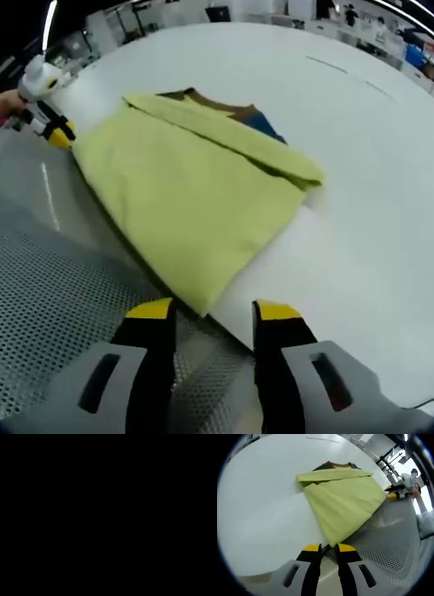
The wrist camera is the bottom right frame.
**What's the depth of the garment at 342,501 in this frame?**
Roughly 6.3 inches.

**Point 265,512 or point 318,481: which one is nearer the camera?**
Point 265,512.

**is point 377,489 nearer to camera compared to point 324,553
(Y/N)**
N.

